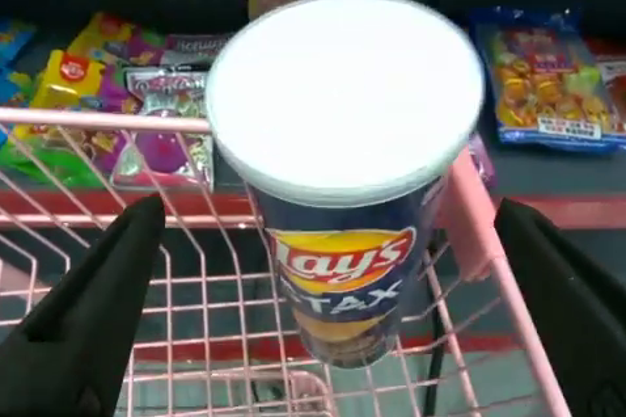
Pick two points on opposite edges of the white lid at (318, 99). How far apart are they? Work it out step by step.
Real size ≈ 7.0 cm
Edge pixels: (206, 99), (481, 99)
Size in pixels = 481 - 206 = 275 px
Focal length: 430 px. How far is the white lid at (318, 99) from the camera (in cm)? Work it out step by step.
Depth = focal length · real size / size in pixels = 430 · 7.0 / 275 = 10.9 cm
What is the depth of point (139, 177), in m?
0.441
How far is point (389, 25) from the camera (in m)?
0.116
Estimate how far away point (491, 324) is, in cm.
83.8
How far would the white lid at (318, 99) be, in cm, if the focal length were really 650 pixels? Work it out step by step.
Depth = focal length · real size / size in pixels = 650 · 7.0 / 275 = 16.5 cm
